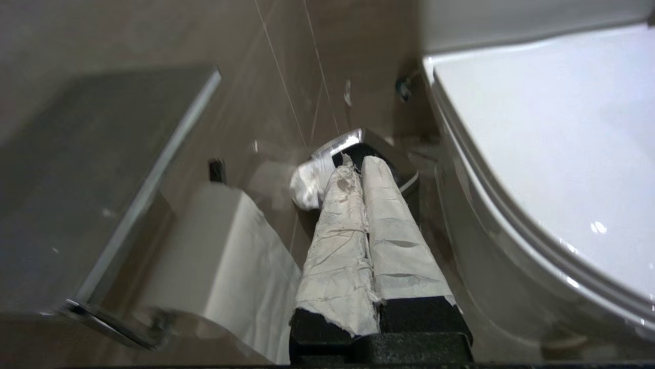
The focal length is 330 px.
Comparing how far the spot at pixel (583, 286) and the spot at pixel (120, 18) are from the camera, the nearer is the spot at pixel (120, 18).
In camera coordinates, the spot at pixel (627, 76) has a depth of 480 mm.
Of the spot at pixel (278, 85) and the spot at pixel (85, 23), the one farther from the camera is the spot at pixel (278, 85).
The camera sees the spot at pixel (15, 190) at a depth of 162 mm.
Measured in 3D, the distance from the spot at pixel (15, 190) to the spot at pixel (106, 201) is 51 mm.
